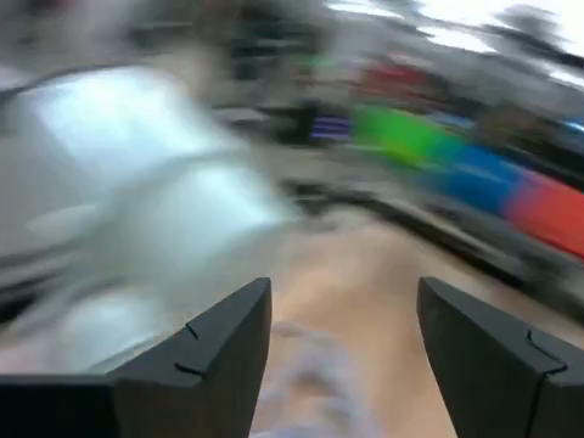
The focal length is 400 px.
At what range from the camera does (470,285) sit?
0.602 m

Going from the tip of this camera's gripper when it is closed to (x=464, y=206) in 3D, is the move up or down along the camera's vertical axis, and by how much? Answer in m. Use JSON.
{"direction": "up", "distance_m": 0.036}

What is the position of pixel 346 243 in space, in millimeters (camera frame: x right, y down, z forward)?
(83, 38, 595)

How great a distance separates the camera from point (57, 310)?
0.277 m

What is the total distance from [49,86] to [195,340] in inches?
8.53

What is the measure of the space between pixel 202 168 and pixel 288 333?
19.3 cm

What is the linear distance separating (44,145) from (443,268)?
57.6 centimetres

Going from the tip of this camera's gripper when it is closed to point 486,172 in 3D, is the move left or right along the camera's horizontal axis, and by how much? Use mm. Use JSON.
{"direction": "right", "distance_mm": 222}

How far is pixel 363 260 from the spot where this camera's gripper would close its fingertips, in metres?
0.461

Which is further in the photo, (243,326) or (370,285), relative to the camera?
(370,285)

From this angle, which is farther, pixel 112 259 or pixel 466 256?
pixel 466 256

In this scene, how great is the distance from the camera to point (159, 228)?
0.609 ft

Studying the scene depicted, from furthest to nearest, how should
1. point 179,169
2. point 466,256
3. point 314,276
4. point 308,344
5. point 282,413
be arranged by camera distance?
1. point 466,256
2. point 314,276
3. point 308,344
4. point 282,413
5. point 179,169

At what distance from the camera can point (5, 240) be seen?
273 millimetres

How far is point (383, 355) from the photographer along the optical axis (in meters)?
0.373

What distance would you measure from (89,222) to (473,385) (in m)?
0.180

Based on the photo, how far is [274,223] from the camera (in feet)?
0.738

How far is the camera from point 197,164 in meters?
0.219

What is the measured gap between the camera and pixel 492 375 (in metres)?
0.070

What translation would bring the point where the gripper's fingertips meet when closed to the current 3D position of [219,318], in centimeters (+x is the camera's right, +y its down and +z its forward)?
(-3.0, -0.1, -3.0)

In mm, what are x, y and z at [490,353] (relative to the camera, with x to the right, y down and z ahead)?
(37, 25, 70)

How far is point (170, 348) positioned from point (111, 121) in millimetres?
181

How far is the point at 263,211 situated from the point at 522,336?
163mm

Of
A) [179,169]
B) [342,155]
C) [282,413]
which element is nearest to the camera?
[179,169]

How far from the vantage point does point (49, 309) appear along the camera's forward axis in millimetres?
277

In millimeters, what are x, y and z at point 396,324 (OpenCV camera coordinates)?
(116, 118, 433)

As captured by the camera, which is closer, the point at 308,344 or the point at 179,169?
the point at 179,169
